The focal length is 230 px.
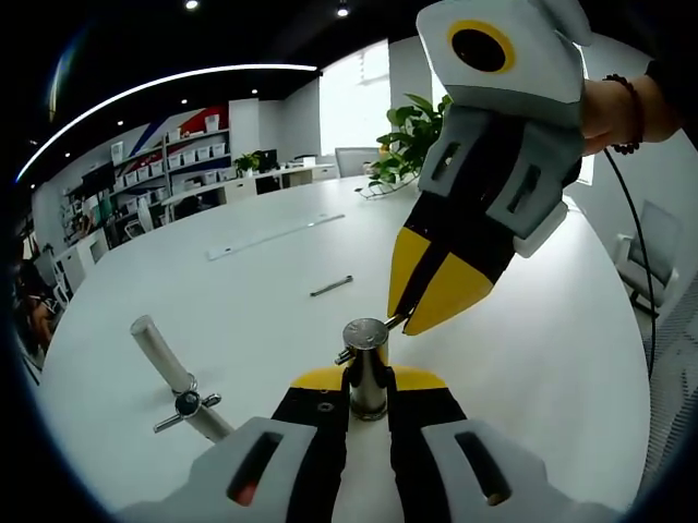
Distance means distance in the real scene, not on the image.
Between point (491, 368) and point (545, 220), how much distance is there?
116 millimetres

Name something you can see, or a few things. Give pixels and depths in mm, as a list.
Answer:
- cotter pin (187,403): 56 mm
- upright metal pin (366,364): 95 mm

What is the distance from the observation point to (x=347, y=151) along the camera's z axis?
1563 mm

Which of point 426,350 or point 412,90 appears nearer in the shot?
point 426,350

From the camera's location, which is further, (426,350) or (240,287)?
(240,287)

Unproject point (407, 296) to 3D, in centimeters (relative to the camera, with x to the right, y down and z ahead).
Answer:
(2.2, 1.6, 11.3)

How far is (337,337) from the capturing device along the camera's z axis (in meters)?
0.179

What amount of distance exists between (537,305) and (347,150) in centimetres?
166.3

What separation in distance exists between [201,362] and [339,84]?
4366 millimetres

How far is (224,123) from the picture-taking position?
377.2 centimetres

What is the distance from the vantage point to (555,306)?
0.608 feet

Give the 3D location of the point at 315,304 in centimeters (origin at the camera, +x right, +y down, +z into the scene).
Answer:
(-4.5, 3.8, 21.8)

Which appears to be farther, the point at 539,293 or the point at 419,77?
the point at 419,77

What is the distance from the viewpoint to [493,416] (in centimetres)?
10.3

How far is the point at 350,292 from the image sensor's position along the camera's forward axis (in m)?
0.235

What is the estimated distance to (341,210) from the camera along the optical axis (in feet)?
1.768

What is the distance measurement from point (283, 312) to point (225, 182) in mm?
2893

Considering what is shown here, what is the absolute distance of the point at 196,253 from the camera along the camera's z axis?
0.353 meters
